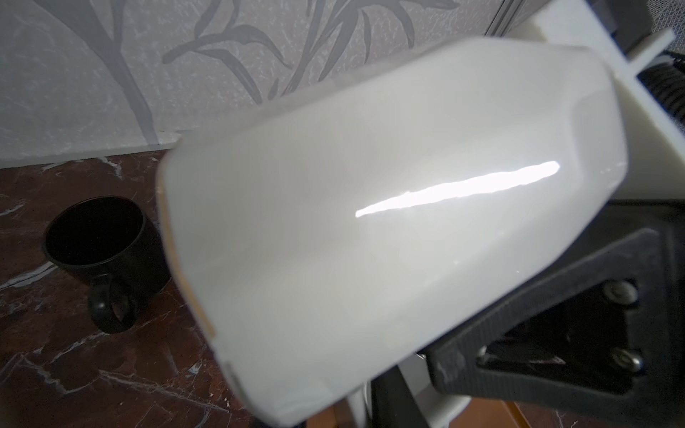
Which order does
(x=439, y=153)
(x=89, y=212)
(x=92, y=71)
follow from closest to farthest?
(x=439, y=153), (x=89, y=212), (x=92, y=71)

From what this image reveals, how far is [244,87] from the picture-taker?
471 millimetres

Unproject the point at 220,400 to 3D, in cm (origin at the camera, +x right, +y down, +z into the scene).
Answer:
(-13.1, 19.0, 26.1)

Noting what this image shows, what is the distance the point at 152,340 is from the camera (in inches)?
10.96

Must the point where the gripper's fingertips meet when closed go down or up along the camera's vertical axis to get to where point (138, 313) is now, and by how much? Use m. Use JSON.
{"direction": "down", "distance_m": 0.063}

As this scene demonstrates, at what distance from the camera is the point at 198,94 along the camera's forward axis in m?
0.442

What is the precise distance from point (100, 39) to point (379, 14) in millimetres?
468

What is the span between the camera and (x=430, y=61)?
5.0cm

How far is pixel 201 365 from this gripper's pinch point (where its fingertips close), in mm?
266

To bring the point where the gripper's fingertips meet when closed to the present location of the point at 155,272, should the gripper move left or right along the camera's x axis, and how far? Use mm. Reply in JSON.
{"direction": "left", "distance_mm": 223}

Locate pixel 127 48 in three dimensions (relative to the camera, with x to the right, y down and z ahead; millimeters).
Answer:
(-317, -229, 356)

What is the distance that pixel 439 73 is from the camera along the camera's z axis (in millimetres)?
49

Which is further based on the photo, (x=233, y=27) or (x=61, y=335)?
(x=233, y=27)

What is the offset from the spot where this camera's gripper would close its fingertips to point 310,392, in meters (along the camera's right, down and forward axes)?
(-0.006, -0.015, -0.042)

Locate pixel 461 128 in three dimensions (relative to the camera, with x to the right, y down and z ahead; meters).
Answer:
(0.023, -0.015, 0.046)

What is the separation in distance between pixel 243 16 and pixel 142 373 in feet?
1.589

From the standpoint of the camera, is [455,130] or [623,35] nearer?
[455,130]

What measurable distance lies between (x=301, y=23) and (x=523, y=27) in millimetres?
466

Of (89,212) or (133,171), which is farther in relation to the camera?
(133,171)

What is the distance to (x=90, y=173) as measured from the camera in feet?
1.253

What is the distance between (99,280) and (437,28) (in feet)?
2.437

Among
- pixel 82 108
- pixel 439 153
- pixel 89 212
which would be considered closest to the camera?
pixel 439 153

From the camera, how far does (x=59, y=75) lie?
13.56 inches

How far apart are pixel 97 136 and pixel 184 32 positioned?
232 millimetres

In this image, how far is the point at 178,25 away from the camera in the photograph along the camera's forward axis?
365 mm

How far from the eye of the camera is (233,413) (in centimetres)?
25.7

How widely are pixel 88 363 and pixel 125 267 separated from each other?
109mm
